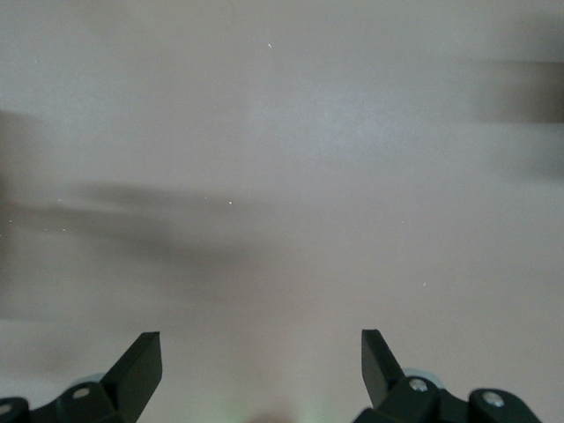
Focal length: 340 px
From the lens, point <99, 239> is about 0.627 m away.
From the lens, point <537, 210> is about 0.606 m away.
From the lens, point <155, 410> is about 0.694 m away.
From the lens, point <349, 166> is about 0.597 m away.
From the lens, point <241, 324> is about 0.656 m away.
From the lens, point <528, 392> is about 0.675 m away.
